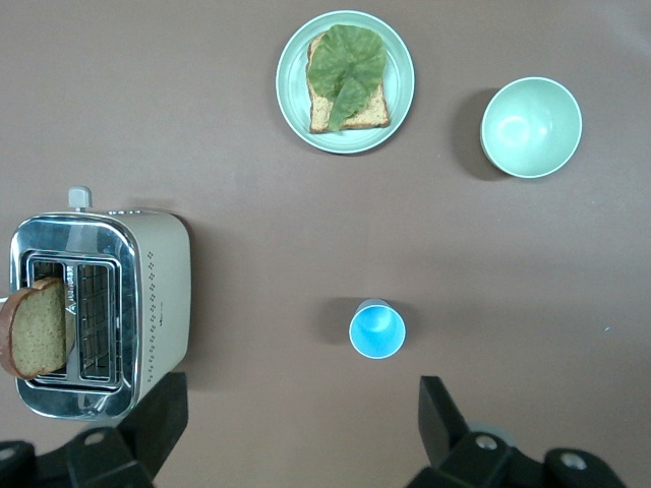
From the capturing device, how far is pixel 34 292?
434mm

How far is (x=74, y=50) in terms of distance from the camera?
59.6 cm

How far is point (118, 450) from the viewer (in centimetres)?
10.3

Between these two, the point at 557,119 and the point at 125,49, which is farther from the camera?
the point at 125,49

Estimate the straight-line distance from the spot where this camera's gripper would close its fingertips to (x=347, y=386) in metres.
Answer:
0.509

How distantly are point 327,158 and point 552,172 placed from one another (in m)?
0.343

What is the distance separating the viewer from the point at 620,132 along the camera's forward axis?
1.916 feet

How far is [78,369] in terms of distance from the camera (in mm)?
472

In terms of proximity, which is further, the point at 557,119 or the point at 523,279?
the point at 523,279

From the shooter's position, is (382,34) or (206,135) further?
(206,135)

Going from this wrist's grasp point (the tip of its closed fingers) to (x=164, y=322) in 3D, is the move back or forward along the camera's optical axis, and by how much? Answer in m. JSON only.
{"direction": "forward", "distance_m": 0.360}

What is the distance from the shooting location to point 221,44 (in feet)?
1.930

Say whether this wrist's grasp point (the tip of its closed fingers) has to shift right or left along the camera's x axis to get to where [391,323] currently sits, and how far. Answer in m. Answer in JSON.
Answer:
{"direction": "right", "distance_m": 0.104}

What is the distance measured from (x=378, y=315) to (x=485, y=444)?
505 mm

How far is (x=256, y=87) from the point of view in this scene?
1.949ft

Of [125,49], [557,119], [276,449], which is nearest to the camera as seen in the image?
[557,119]

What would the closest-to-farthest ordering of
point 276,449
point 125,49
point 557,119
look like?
point 557,119
point 125,49
point 276,449

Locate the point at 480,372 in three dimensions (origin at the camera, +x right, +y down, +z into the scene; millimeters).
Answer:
(245, 201, 633)

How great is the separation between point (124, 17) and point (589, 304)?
2.755ft

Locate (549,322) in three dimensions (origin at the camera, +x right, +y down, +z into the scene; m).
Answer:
(0.350, 0.118, 0.620)

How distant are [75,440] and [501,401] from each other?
26.24 inches

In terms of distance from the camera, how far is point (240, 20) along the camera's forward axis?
1.915ft

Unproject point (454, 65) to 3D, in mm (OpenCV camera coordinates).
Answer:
(186, -272, 581)

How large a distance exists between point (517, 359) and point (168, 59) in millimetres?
718

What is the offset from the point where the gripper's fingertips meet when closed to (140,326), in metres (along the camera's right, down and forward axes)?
(-0.212, 0.031, 0.300)

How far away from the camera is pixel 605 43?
0.571m

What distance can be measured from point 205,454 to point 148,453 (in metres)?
0.636
